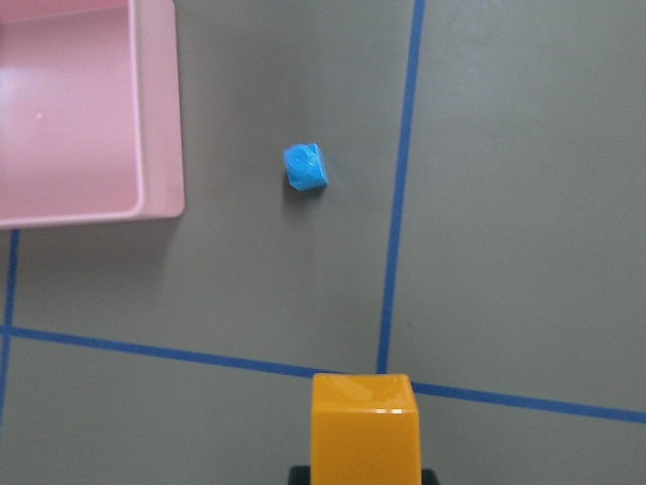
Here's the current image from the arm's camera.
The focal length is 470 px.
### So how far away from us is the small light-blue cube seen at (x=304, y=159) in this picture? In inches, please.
15.8 in

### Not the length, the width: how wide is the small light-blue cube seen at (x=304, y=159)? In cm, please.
3.3 cm

